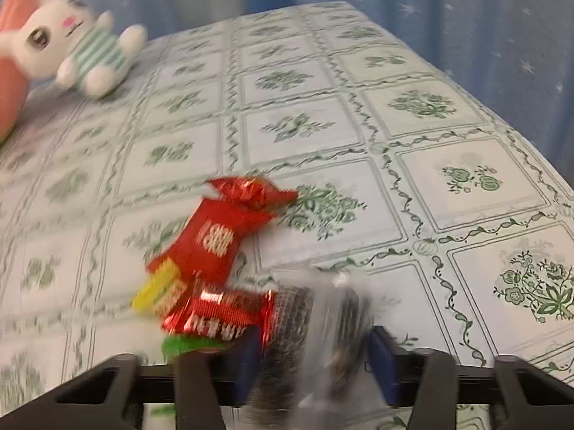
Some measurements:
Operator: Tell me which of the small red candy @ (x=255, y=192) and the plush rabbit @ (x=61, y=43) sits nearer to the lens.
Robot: Of the small red candy @ (x=255, y=192) and the plush rabbit @ (x=61, y=43), the camera is closer to the small red candy.
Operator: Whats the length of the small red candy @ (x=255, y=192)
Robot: At its longest, the small red candy @ (x=255, y=192) measures roughly 4.6 centimeters.
